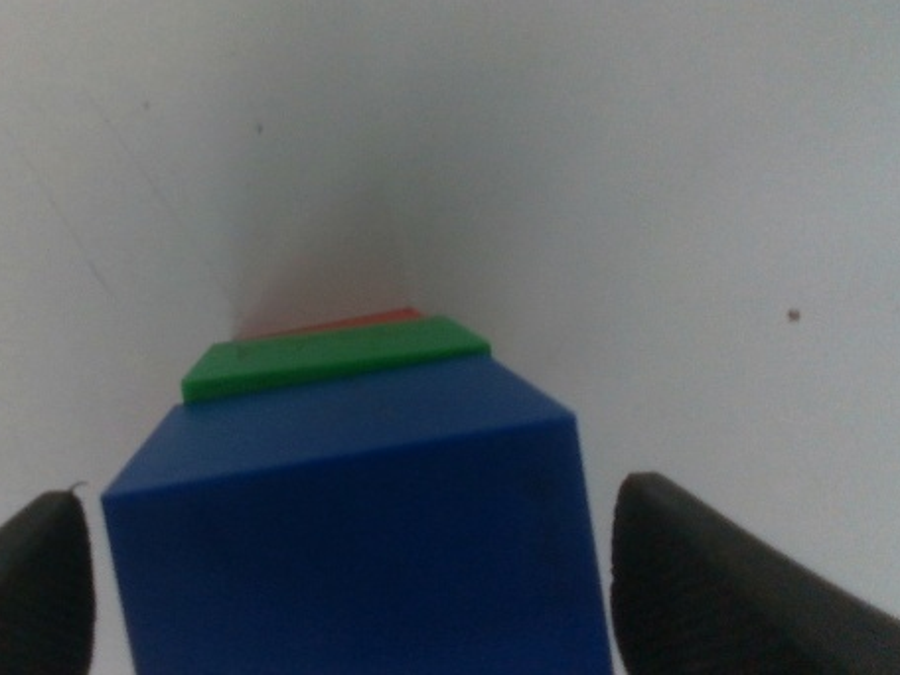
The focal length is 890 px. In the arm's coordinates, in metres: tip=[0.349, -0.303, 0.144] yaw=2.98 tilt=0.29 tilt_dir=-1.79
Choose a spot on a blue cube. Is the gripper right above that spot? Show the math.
Blue cube: pixel (354, 537)
Spot straight below the gripper: (361, 539)
Offset right in the picture ≈ -0.001 m
Offset up in the picture ≈ 0.001 m
Picture right, in the arm's axes = (cos(yaw), sin(yaw)) = (cos(2.98), sin(2.98)) = (-0.987, 0.161)
Picture up, in the arm's axes = (-sin(yaw), cos(yaw)) = (-0.161, -0.987)
Move = offset right · picture right + offset up · picture up = -0.001 · (-0.987, 0.161) + 0.001 · (-0.161, -0.987) = (0.001, -0.001) m
Goal = tip + move = (0.349, -0.303) + (0.001, -0.001) = (0.350, -0.304) m
Distance to move = √(0.001² + (-0.001)²) = 0.001 m
Lined up (within 0.02 m)? 0.001 < 0.02, so yes
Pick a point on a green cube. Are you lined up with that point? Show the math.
Green cube: pixel (334, 360)
Spot straight below the gripper: (361, 539)
Offset right in the picture ≈ -0.002 m
Offset up in the picture ≈ 0.015 m
Picture right, in the arm's axes = (cos(yaw), sin(yaw)) = (cos(2.98), sin(2.98)) = (-0.987, 0.161)
Picture up, in the arm's axes = (-sin(yaw), cos(yaw)) = (-0.161, -0.987)
Move = offset right · picture right + offset up · picture up = -0.002 · (-0.987, 0.161) + 0.015 · (-0.161, -0.987) = (0.000, -0.015) m
Goal = tip + move = (0.349, -0.303) + (0.000, -0.015) = (0.349, -0.318) m
Distance to move = √(0.000² + (-0.015)²) = 0.015 m
Lined up (within 0.02 m)? 0.015 < 0.02, so yes
